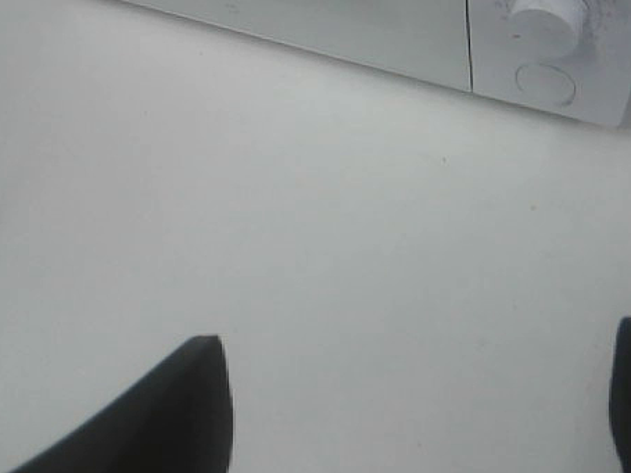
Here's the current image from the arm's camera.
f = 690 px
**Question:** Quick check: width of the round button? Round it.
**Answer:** 3 centimeters

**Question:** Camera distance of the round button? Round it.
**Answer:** 40 centimeters

